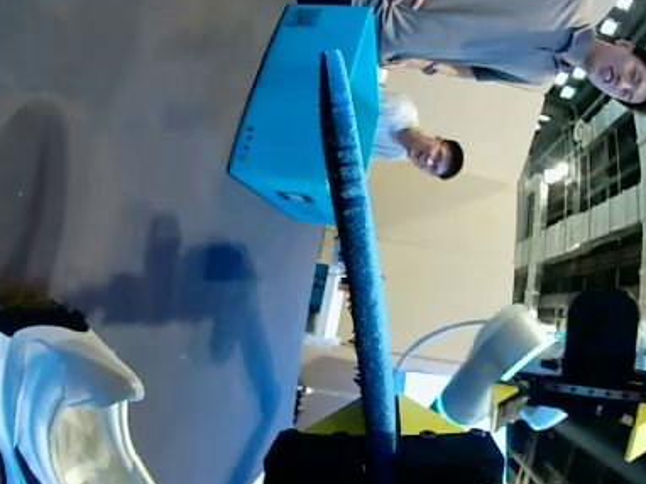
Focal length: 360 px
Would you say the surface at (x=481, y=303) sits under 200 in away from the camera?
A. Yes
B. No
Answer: A. Yes
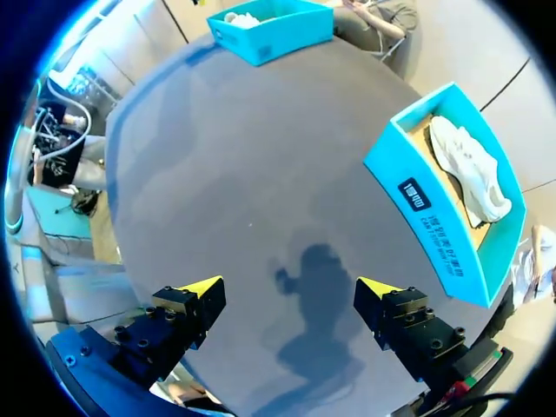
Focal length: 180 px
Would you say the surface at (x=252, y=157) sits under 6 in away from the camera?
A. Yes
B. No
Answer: B. No
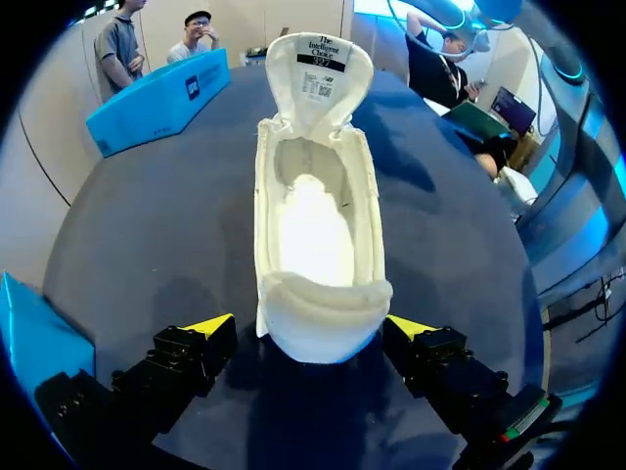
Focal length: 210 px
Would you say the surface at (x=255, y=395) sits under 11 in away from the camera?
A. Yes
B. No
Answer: A. Yes
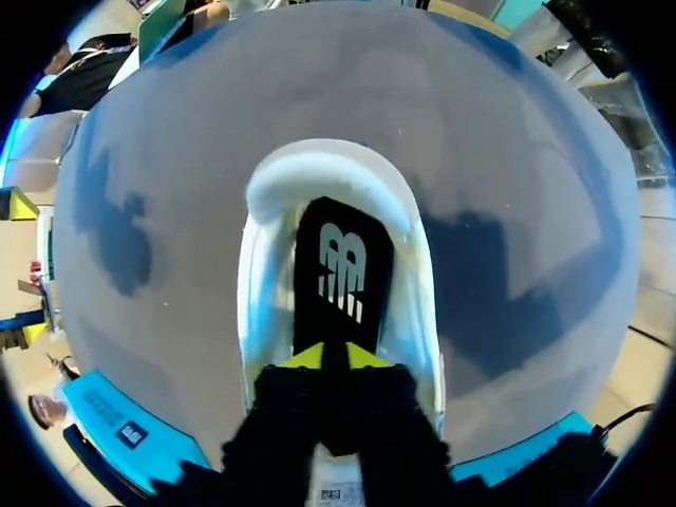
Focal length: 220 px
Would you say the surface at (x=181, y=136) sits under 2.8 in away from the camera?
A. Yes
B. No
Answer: B. No
